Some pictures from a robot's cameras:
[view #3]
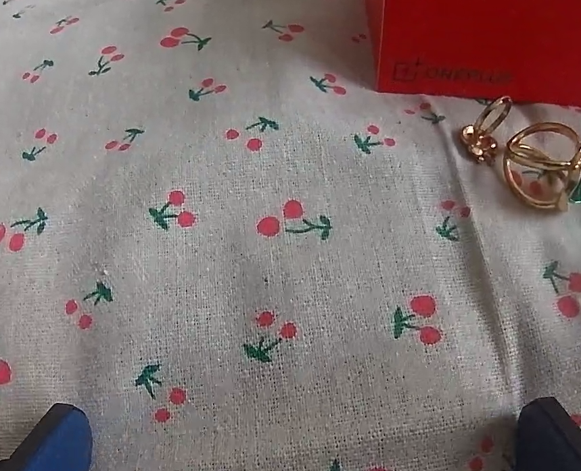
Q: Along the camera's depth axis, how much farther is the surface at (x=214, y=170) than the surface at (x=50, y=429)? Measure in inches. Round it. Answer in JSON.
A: {"result_in": 2}
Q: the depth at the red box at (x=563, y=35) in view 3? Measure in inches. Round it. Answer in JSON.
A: {"result_in": 5}
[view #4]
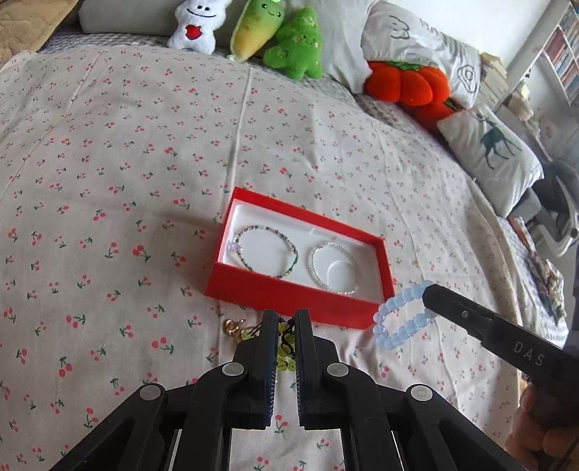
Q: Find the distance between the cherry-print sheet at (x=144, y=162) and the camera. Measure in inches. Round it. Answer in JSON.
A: {"result_in": 11}
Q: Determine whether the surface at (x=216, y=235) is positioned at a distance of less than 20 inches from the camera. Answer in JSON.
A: {"result": true}
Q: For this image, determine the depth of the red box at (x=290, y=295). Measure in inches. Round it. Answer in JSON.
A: {"result_in": 9}
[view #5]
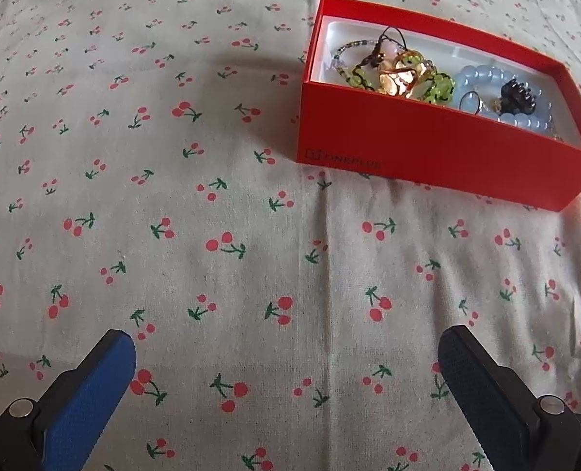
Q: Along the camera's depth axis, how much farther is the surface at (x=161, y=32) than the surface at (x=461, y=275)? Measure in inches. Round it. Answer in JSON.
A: {"result_in": 3}
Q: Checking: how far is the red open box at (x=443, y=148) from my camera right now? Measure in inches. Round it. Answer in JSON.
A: {"result_in": 6}
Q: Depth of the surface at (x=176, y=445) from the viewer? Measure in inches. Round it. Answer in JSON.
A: {"result_in": 5}
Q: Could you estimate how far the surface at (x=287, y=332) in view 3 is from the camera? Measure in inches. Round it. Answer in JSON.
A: {"result_in": 4}
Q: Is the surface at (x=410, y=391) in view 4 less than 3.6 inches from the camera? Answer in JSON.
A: {"result": true}
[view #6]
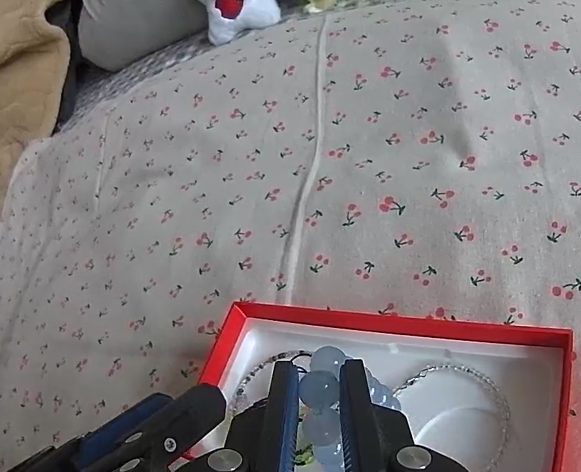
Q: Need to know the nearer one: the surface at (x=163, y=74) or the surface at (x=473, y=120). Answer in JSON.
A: {"result": "surface at (x=473, y=120)"}
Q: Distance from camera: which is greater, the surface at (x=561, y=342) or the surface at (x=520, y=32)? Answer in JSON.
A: {"result": "surface at (x=520, y=32)"}
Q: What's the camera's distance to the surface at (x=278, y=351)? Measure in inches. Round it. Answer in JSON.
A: {"result_in": 9}
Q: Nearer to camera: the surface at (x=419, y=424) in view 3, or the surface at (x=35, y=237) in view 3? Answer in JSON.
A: {"result": "surface at (x=419, y=424) in view 3"}
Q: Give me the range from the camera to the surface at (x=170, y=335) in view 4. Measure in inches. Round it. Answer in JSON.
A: {"result_in": 8}
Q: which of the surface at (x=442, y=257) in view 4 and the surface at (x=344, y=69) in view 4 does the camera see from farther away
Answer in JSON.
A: {"result": "surface at (x=344, y=69) in view 4"}
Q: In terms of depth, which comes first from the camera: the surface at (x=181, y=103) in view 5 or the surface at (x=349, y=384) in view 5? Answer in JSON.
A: {"result": "surface at (x=349, y=384) in view 5"}
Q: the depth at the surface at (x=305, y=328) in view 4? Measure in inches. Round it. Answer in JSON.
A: {"result_in": 4}
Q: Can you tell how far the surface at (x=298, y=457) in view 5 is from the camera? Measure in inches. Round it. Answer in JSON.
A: {"result_in": 5}
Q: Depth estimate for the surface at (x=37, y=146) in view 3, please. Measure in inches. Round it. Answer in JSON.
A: {"result_in": 6}
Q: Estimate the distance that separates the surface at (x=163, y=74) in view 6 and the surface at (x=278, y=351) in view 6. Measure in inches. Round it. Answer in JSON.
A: {"result_in": 17}
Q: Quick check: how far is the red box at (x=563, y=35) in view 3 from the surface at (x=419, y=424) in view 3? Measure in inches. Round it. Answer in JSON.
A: {"result_in": 5}
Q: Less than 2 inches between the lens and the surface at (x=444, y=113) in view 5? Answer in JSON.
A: {"result": false}
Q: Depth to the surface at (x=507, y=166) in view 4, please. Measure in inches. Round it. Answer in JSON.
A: {"result_in": 24}
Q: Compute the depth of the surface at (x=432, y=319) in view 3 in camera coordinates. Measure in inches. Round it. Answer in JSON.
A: {"result_in": 4}
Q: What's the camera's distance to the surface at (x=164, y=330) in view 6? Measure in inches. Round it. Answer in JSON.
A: {"result_in": 13}
